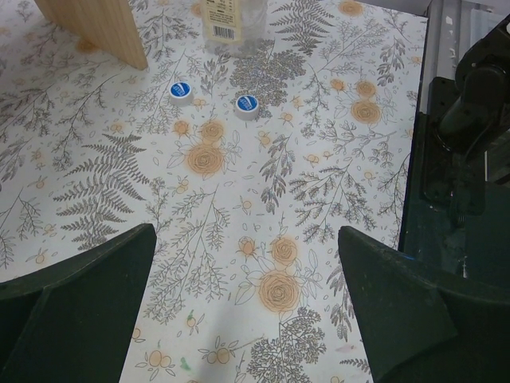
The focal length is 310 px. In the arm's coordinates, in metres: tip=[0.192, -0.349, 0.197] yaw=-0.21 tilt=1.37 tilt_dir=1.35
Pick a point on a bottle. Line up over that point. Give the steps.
Bottle: at (234, 23)
Where the gripper would land: (240, 299)
Gap right in the picture ≈ -0.013 m
Gap up in the picture ≈ 0.336 m
Picture right, in the arm's axes = (cos(yaw), sin(yaw)) = (cos(-0.21), sin(-0.21)) = (0.978, -0.208)
Picture up, in the arm's axes = (-sin(yaw), cos(yaw)) = (0.208, 0.978)
Move = gap right × picture right + gap up × picture up = -0.013 × (0.978, -0.208) + 0.336 × (0.208, 0.978) = (0.057, 0.331) m
Goal = tip + move = (0.192, -0.349) + (0.057, 0.331) = (0.249, -0.018) m
Distance to move = √(0.057² + 0.331²) = 0.336 m
Lined up already (within 0.02 m)? 0.336 ≥ 0.02, so no
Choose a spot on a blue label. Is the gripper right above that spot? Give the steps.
Blue label: at (247, 103)
Where the gripper would land: (240, 299)
Gap right in the picture ≈ 0.005 m
Gap up in the picture ≈ 0.230 m
Picture right, in the arm's axes = (cos(yaw), sin(yaw)) = (cos(-0.21), sin(-0.21)) = (0.978, -0.208)
Picture up, in the arm's axes = (-sin(yaw), cos(yaw)) = (0.208, 0.978)
Move = gap right × picture right + gap up × picture up = 0.005 × (0.978, -0.208) + 0.230 × (0.208, 0.978) = (0.053, 0.224) m
Goal = tip + move = (0.192, -0.349) + (0.053, 0.224) = (0.245, -0.125) m
Distance to move = √(0.053² + 0.224²) = 0.230 m
Lined up (within 0.02 m)? 0.230 ≥ 0.02, so no
